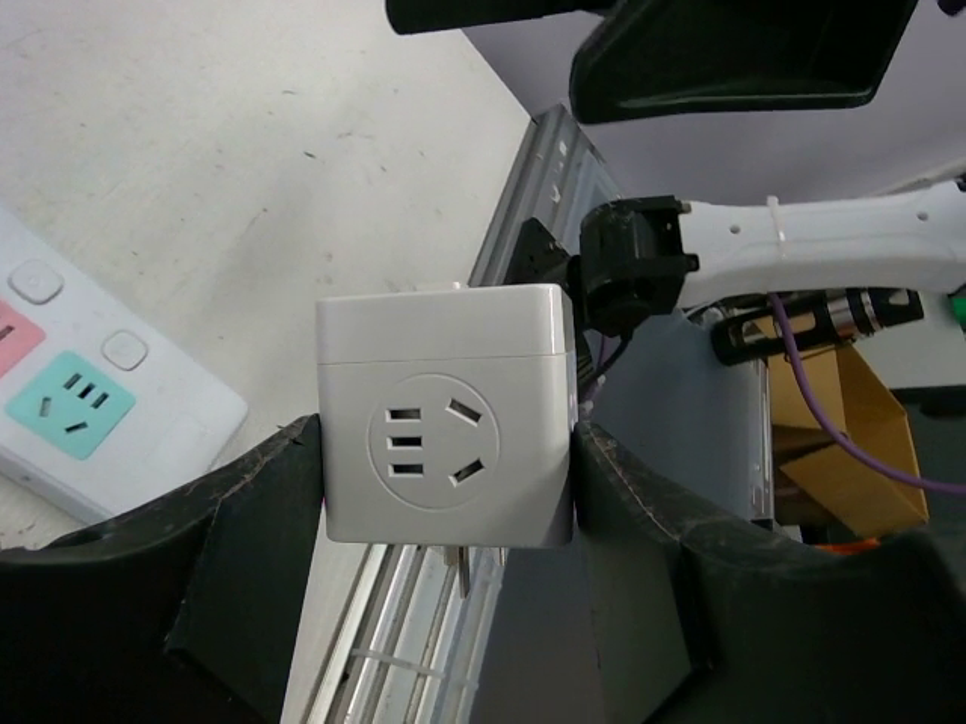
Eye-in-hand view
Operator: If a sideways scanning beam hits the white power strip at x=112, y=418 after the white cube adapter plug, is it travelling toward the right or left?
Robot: Left
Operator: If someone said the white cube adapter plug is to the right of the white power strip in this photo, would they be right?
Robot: Yes
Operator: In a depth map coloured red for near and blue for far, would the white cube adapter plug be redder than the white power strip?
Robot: Yes
